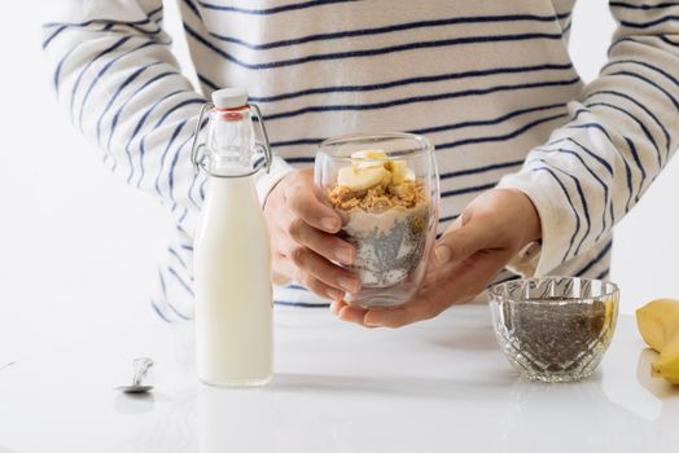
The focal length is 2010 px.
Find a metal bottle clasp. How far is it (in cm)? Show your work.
Pixel: (201, 145)
Edges: (192, 144), (270, 144)
Size in the image = 270 - 192 = 78 px
Actual size ~ 5.4 cm
Depth = focal length * actual size / size in the image = 2010 * 5.4 / 78 = 139.2 cm
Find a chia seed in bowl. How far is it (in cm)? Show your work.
Pixel: (555, 325)
Edges: (494, 325), (614, 324)
Size in the image = sqrt((614 - 494)**2 + (325 - 324)**2) = 120 px
Actual size ~ 8.1 cm
Depth = focal length * actual size / size in the image = 2010 * 8.1 / 120 = 135.7 cm
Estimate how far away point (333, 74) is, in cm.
159.6
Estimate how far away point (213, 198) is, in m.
1.345
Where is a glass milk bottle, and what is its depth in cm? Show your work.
Pixel: (233, 246)
Edges: (231, 88), (236, 386)
Size in the image = sqrt((236 - 231)**2 + (386 - 88)**2) = 298 px
Actual size ~ 20.0 cm
Depth = focal length * actual size / size in the image = 2010 * 20.0 / 298 = 134.9 cm
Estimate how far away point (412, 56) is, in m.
1.602
